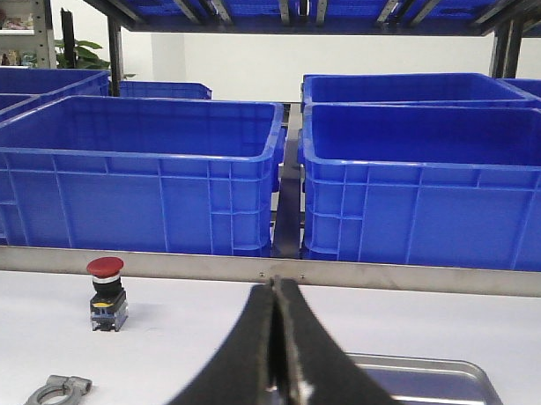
Question: Camera distance of the spot at [314, 202]?
[A] 565 millimetres
[B] 1754 millimetres
[C] 995 millimetres
Answer: A

Question: Determine whether the spot at [269, 249] is positioned farther from the camera than the spot at [185, 18].
[A] Yes
[B] No
Answer: B

Question: Pick the farther one: the spot at [169, 145] or the spot at [365, 269].
[A] the spot at [365, 269]
[B] the spot at [169, 145]
Answer: B

Question: Figure out whether the spot at [100, 336] or the spot at [159, 224] is nearer the camera.
[A] the spot at [159, 224]
[B] the spot at [100, 336]
Answer: B

Question: What's the straight distance from the spot at [269, 249] over to the spot at [100, 336]?
[A] 813 millimetres
[B] 243 millimetres
[C] 445 millimetres
[D] 133 millimetres
Answer: B

